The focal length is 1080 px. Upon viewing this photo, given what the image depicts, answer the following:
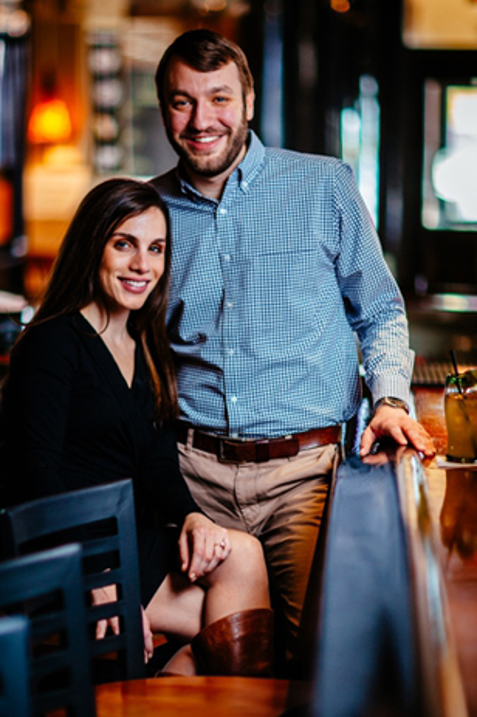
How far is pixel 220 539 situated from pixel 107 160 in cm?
832

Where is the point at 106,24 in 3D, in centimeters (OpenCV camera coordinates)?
(-117, -295, 959)

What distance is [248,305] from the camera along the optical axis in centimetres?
250

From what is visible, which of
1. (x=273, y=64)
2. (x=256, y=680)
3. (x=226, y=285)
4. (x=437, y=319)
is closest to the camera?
(x=256, y=680)

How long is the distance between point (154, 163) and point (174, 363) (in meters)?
8.17

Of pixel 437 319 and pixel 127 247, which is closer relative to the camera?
pixel 127 247

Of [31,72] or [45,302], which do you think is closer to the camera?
[45,302]

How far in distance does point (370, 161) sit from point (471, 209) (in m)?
1.01

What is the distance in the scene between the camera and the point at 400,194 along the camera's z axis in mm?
9448

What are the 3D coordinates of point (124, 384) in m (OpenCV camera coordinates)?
(-0.25, 0.06, 2.33)

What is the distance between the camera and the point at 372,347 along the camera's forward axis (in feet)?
8.30

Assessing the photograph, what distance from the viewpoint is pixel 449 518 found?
5.78 feet

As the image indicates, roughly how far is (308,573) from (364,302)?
2.16 feet

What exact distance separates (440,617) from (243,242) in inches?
53.4

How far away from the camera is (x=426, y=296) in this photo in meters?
6.87

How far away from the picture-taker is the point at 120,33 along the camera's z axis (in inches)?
385

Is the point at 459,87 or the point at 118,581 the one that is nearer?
the point at 118,581

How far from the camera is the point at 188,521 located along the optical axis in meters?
2.25

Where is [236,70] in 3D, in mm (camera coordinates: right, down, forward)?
(-5, -660, 2491)

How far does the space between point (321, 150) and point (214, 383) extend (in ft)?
23.2

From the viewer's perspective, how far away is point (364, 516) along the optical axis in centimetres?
172

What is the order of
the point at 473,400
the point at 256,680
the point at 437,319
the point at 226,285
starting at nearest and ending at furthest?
the point at 256,680 < the point at 473,400 < the point at 226,285 < the point at 437,319

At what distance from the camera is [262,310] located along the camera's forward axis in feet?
8.18
